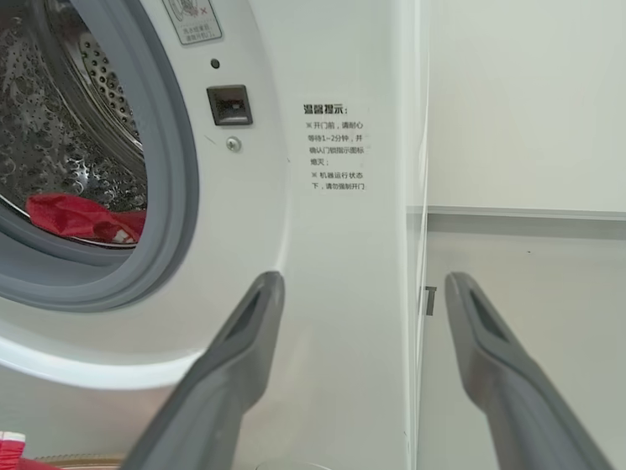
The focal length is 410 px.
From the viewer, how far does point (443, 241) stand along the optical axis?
924 millimetres

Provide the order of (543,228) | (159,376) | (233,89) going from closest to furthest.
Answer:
1. (233,89)
2. (159,376)
3. (543,228)

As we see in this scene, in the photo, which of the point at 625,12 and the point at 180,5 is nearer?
the point at 180,5

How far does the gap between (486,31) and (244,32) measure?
0.61 m

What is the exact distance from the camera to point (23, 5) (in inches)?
23.41

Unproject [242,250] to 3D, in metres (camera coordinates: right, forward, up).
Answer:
(-0.048, 0.287, -0.010)

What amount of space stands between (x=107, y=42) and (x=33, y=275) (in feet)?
0.79

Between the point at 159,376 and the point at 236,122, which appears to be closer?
the point at 236,122

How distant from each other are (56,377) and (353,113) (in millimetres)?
382

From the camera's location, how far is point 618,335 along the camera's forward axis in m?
0.63

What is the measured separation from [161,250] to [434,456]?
43.2 cm

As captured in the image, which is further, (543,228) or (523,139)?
(543,228)

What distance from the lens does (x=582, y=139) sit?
0.73 m

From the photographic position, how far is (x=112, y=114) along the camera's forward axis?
0.71 metres

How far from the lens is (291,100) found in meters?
0.21

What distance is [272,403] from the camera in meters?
0.35

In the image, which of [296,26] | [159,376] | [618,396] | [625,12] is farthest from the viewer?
[625,12]

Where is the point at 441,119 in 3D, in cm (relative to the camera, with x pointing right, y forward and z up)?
(24.1, 78.1, 21.7)

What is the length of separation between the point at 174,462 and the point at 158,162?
226 mm

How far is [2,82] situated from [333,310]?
1.859 feet

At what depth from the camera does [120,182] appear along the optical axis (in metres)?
0.66

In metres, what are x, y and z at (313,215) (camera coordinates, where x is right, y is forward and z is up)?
(0.000, 0.239, 0.012)

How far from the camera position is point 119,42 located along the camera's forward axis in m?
0.23
